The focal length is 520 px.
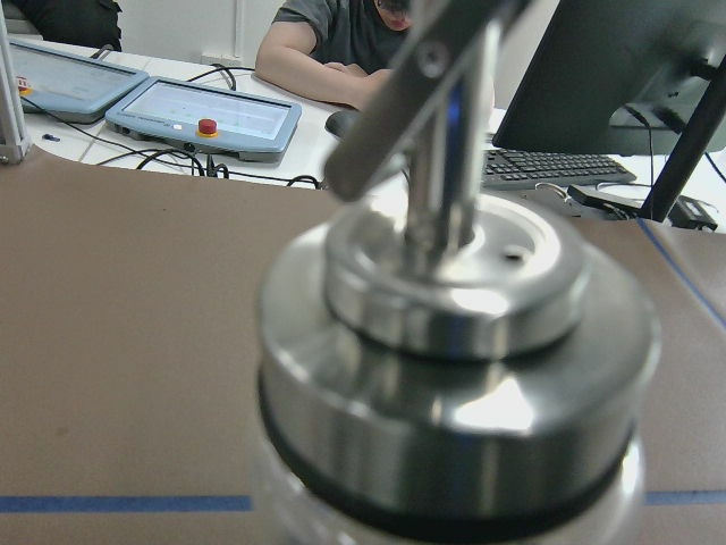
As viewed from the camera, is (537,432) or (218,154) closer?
(537,432)

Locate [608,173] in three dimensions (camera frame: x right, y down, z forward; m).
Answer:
(0.505, -0.202, 1.083)

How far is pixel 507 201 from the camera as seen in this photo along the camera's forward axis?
0.174 meters

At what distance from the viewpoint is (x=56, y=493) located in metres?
0.310

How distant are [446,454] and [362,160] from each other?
7.5 cm

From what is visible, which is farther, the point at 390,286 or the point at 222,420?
the point at 222,420

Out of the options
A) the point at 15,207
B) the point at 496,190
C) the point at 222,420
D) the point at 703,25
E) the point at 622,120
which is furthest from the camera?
the point at 496,190

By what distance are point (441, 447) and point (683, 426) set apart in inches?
16.58

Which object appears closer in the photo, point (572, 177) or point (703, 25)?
point (703, 25)

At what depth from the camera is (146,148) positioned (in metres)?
0.839

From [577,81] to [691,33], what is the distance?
167 millimetres

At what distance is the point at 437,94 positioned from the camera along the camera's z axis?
0.406 feet

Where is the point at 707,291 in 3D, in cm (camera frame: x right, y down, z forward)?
(41.4, 2.5, 63.1)

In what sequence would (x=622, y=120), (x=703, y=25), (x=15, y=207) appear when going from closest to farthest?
(x=15, y=207) < (x=703, y=25) < (x=622, y=120)

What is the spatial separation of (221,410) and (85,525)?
106 mm

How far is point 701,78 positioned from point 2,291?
92.6 cm

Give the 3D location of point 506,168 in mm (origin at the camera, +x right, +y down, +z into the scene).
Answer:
(272, -195, 1004)

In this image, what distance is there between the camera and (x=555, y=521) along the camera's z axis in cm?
14.2

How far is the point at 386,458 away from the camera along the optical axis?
13.1 centimetres

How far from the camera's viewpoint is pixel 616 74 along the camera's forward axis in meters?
0.729

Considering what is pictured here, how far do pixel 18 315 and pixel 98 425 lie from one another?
5.11 inches

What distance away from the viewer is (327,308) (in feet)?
0.502

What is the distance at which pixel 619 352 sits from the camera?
146 mm
